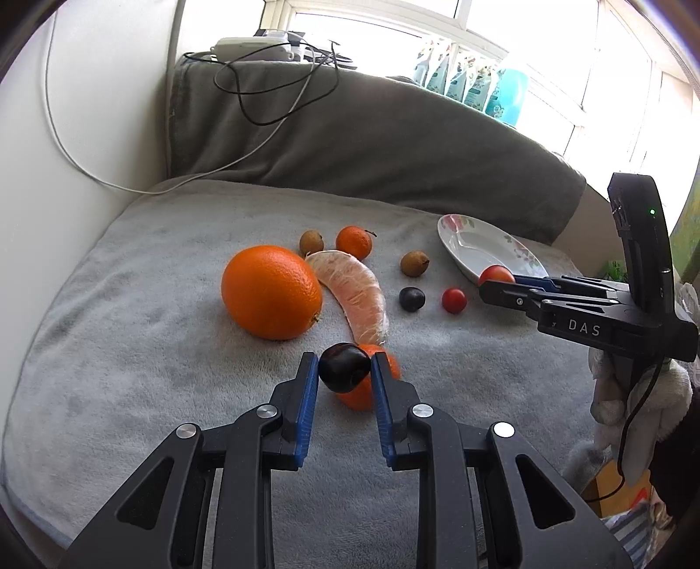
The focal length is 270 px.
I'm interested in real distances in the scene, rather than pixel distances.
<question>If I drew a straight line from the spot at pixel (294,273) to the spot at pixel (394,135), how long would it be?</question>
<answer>Taking depth into account, the spot at pixel (294,273) and the spot at pixel (394,135) are 31.0 centimeters apart.</answer>
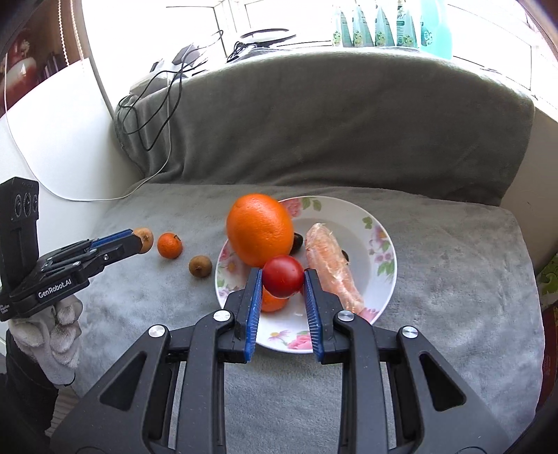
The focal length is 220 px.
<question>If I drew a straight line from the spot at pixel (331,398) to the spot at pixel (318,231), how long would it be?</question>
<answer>Taking depth into account, the spot at pixel (331,398) and the spot at pixel (318,231) are 15.1 centimeters apart.</answer>
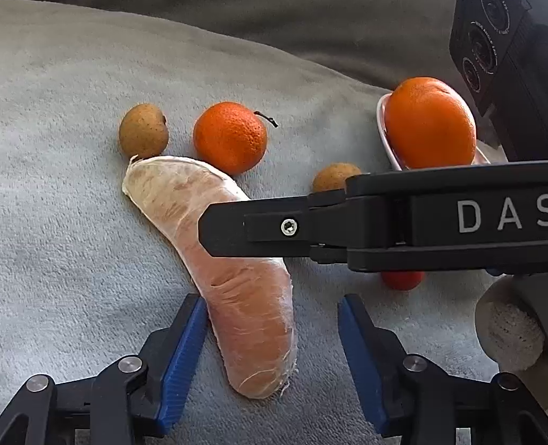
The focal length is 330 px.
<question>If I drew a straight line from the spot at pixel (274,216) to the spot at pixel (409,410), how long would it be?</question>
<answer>Taking depth into account, the spot at pixel (274,216) and the spot at pixel (409,410) are 6.3 centimeters apart.</answer>
